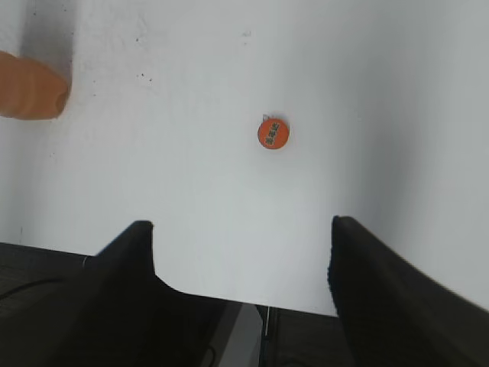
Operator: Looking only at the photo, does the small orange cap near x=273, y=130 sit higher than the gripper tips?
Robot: Yes.
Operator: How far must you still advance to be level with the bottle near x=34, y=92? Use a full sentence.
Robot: Measured along the approach axis, the fingertips are short of the bottle near x=34, y=92 by 25.1 cm.
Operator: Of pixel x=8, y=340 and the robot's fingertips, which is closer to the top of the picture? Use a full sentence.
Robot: The robot's fingertips are closer to the top edge than pixel x=8, y=340.
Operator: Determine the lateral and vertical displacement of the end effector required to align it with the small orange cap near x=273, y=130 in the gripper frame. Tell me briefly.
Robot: It's 3.4 cm to the right and 3.8 cm down.
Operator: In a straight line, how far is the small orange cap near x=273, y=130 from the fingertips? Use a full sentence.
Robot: The small orange cap near x=273, y=130 is located 24.0 cm from the end effector's fingertips.
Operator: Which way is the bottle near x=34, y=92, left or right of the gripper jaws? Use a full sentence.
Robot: To line up with the bottle near x=34, y=92, the gripper must shift left.
